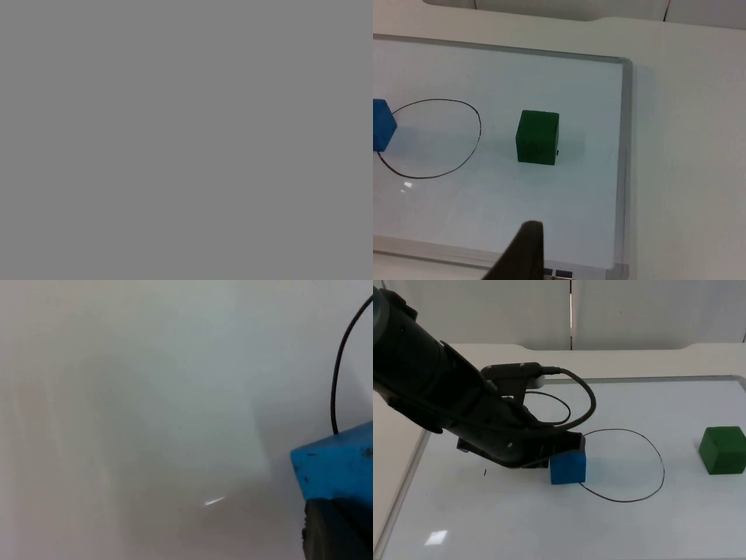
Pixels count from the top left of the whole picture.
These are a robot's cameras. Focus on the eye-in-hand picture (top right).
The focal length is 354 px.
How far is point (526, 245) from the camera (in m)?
0.096
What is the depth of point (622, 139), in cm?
49.8
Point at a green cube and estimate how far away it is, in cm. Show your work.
Position in the image: (538, 137)
Edge pixels: (534, 163), (539, 111)
Size in pixels = √((539 - 534)² + (163 - 111)²) = 52 px
Physical size ≈ 6.8 cm
Distance from the camera = focal length · physical size / size in pixels = 354 · 6.8 / 52 = 46.3 cm
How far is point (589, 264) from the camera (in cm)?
38.2
